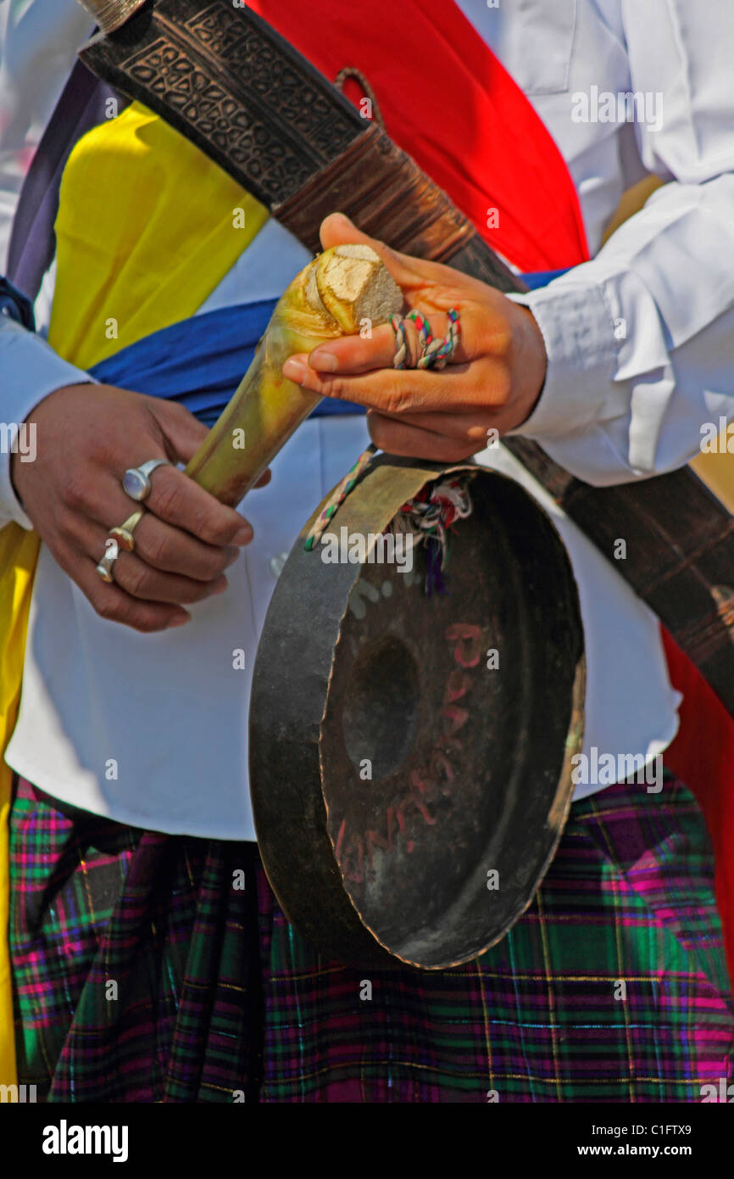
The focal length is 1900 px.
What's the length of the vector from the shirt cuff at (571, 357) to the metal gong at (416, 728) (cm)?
23.7 cm
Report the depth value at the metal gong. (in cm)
108.6 cm
